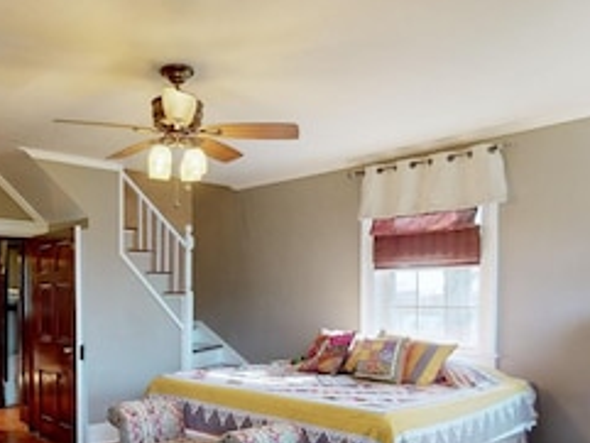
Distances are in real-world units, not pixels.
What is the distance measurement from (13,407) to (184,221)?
3.20 m

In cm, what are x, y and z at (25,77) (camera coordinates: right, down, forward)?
(-154, -81, 343)

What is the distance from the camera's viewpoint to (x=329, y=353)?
194 inches

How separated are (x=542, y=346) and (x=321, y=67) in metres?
2.64

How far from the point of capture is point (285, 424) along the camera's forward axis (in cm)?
348

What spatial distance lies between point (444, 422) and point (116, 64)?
2706mm

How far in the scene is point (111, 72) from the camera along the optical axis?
341 centimetres

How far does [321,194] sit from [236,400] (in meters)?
2.70

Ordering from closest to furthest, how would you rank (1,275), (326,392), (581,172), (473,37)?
(473,37)
(326,392)
(581,172)
(1,275)

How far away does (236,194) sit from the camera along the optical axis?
6.88m

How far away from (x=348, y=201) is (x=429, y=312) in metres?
1.25

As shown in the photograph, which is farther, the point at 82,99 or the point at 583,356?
the point at 583,356

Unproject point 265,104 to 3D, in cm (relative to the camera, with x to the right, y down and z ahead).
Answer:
(-22, -73, 411)

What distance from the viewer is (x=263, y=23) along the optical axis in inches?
117

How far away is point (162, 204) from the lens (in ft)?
20.8

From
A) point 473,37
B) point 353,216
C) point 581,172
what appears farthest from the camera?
point 353,216

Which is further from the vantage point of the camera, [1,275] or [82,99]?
[1,275]

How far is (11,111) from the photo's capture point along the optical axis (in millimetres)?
4024

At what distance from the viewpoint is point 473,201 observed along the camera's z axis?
5.03 m

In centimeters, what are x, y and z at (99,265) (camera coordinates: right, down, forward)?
(-180, 41, 540)

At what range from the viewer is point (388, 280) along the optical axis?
557 centimetres

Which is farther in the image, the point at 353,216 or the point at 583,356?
the point at 353,216

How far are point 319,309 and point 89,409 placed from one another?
234 cm
